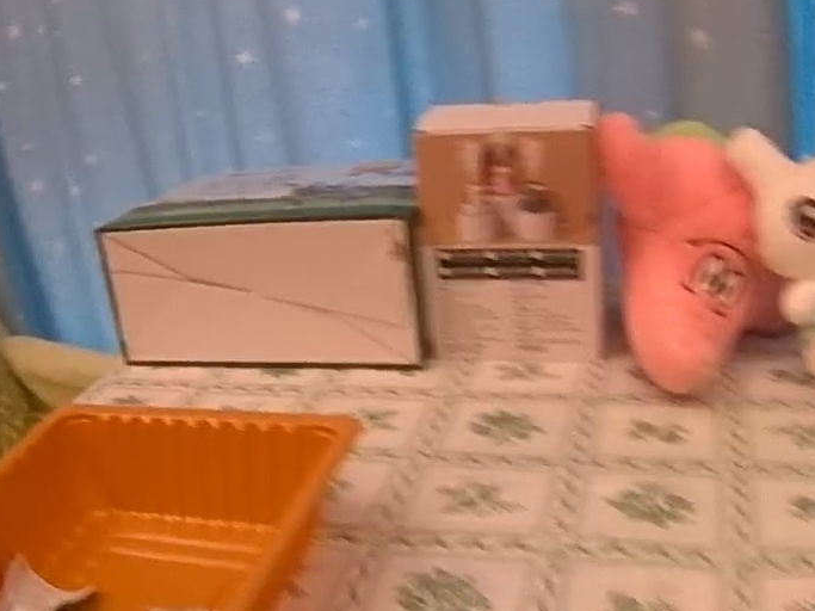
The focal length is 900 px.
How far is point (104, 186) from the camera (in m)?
1.28
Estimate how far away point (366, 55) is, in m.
0.96
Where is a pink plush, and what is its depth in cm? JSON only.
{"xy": [698, 287], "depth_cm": 61.1}
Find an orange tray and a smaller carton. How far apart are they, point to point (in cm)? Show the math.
Orange tray: pixel (155, 507), depth ≈ 55.2 cm
Smaller carton: pixel (506, 178), depth ≈ 62.4 cm
Difference across the image ≈ 32.7 cm
Depth difference = 62.4 - 55.2 = 7.2 cm
Distance = √(difference across the image² + depth difference²) = √(32.7² + 7.2²) = 33.5 cm
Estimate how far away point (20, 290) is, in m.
1.48
